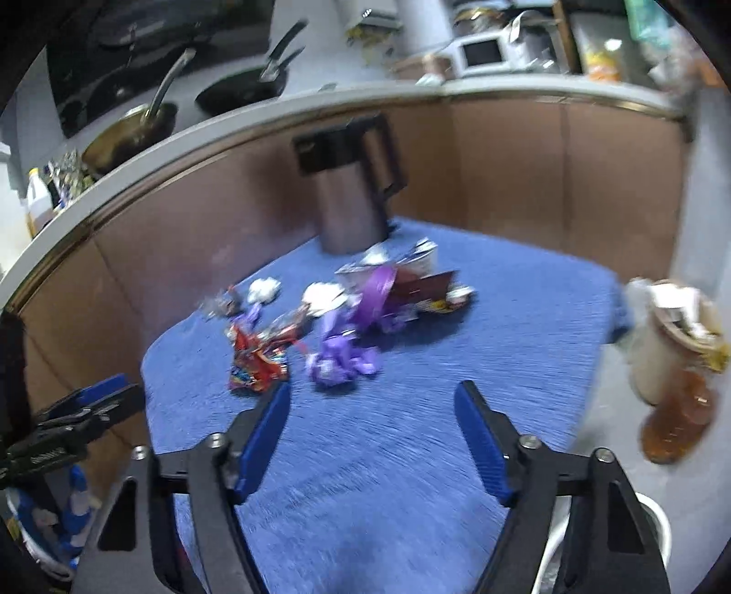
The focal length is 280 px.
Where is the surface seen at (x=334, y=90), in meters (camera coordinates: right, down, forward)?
(-0.092, -0.546, 0.538)

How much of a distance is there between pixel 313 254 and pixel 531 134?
2.729 ft

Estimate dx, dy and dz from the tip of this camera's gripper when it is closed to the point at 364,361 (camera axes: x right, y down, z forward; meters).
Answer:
(-0.008, 0.014, 0.153)

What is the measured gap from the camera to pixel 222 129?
41.6cm

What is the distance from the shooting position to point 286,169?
554mm

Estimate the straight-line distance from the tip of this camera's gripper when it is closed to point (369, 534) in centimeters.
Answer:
12.2

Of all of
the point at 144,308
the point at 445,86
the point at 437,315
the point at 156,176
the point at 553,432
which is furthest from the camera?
the point at 445,86

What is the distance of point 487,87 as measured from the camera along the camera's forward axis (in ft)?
2.259

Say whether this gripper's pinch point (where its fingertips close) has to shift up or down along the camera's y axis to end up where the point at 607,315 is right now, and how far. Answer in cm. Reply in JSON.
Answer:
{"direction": "up", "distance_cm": 3.2}

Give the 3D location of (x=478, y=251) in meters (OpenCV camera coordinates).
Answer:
(0.169, -0.093, 0.416)

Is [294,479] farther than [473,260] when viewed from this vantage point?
No

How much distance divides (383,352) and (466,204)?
1014 millimetres

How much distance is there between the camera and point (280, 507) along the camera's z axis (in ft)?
0.587

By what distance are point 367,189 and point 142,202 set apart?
16.90 inches

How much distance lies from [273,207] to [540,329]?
1.820 feet

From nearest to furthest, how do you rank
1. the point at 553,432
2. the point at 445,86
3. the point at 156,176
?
1. the point at 553,432
2. the point at 156,176
3. the point at 445,86

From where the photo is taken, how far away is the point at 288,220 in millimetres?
600

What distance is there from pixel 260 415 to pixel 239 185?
55.3 centimetres

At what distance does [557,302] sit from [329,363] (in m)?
0.268

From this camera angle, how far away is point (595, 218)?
0.703m

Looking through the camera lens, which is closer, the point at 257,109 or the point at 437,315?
the point at 437,315

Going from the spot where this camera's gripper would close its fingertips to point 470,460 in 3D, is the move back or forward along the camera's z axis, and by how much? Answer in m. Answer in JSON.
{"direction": "forward", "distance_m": 0.051}

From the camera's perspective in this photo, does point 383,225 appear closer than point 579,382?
No

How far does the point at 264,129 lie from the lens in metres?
0.480

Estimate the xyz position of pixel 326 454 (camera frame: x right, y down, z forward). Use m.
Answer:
(-0.038, 0.122, 0.215)

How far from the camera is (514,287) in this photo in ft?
1.070

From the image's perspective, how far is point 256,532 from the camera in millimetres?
161
